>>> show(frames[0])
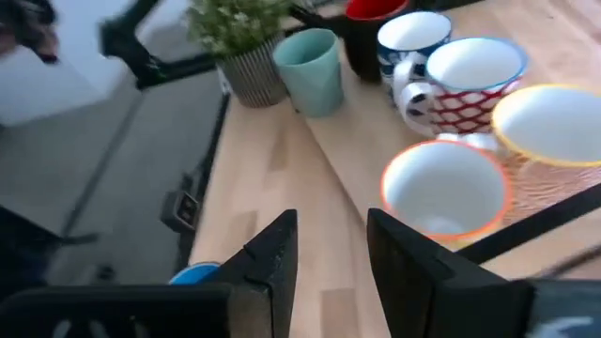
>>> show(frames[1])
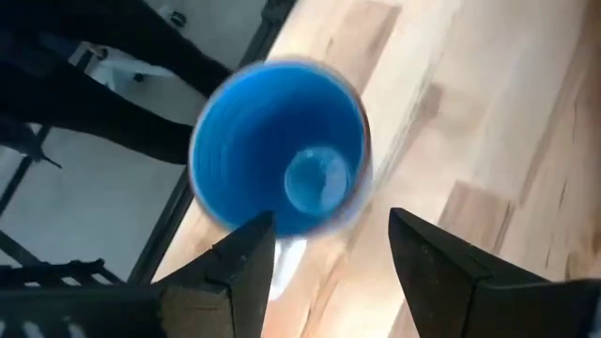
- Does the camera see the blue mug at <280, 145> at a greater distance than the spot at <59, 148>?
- no
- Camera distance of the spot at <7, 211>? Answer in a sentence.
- The spot at <7, 211> lies at roughly 1.539 metres from the camera.
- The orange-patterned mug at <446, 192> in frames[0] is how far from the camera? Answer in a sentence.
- Seen from the camera, the orange-patterned mug at <446, 192> in frames[0] lies at a depth of 0.215 metres.
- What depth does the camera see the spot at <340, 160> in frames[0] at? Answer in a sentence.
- The camera is separated from the spot at <340, 160> in frames[0] by 0.397 metres.
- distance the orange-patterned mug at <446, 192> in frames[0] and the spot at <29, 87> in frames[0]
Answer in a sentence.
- Measured in 3D, the distance from the orange-patterned mug at <446, 192> in frames[0] to the spot at <29, 87> in frames[0] is 3.426 metres.
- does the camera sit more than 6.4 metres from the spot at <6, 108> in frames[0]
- no
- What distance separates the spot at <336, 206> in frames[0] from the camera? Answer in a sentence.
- Along the camera's viewing axis, the spot at <336, 206> in frames[0] is 0.409 metres out.
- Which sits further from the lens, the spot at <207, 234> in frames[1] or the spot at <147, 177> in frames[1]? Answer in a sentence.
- When the spot at <147, 177> in frames[1] and the spot at <207, 234> in frames[1] are compared by camera distance, the farther is the spot at <147, 177> in frames[1].
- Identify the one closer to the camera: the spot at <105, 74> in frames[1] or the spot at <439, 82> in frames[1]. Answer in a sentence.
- Between the spot at <105, 74> in frames[1] and the spot at <439, 82> in frames[1], the one that comes first in depth is the spot at <439, 82> in frames[1].
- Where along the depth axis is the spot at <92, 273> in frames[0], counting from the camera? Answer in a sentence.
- The spot at <92, 273> in frames[0] lies at roughly 1.502 metres from the camera.
